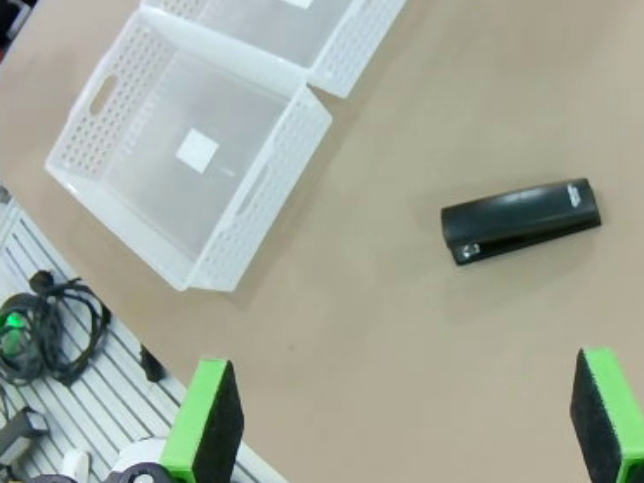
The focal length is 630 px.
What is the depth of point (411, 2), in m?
0.603
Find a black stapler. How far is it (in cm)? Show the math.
Location: (483, 229)
Edges: (446, 238), (593, 196)
Size in the image = √((593 − 446)² + (238 − 196)²) = 153 px
True size ≈ 11.2 cm
Depth = focal length × true size ÷ size in the image = 630 × 11.2 ÷ 153 = 46.1 cm
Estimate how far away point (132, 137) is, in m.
0.697
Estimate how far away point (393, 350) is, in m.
0.497
